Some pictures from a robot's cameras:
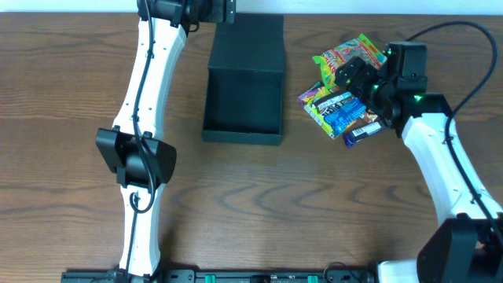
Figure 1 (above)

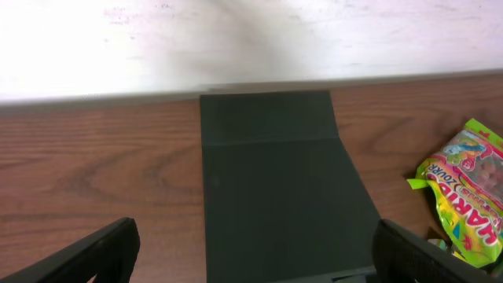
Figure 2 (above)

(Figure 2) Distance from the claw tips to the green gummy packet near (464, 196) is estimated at 374 millimeters.
